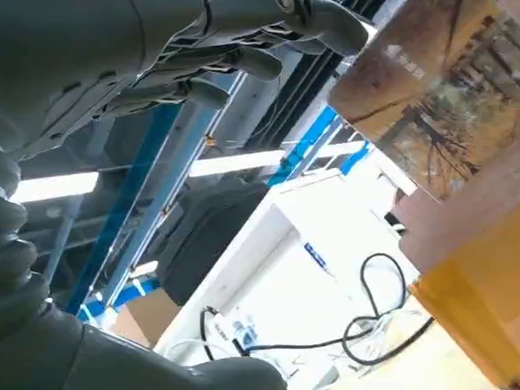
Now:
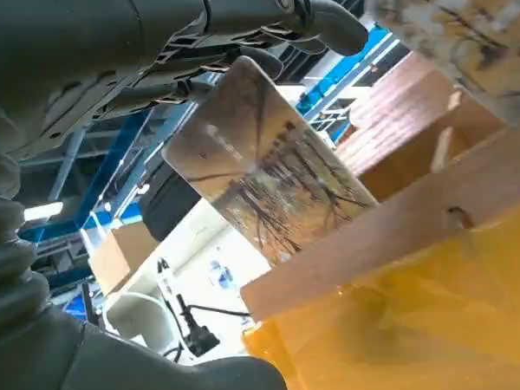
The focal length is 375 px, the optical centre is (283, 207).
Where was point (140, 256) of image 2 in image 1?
[158, 327]
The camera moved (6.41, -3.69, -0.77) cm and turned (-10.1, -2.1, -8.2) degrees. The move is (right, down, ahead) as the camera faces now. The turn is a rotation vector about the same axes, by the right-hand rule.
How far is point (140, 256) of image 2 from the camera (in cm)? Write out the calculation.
In image 1: (158, 327)
Lens distortion: small
Without the rotation = (158, 327) rotated by (10.1, 2.1, 8.2) degrees = (167, 240)
Shift in x = 167 − 140 = 27 px
Pixels from centre = 167 − 283 = -116 px
Depth = (focal length × move right − pixels from centre × move ahead) ÷ shift = (375 × 6.41 − (-116) × (-0.77)) ÷ 27 = (2403.75 − 89.32) ÷ 27 = 2314.43 ÷ 27 = 85.7 cm
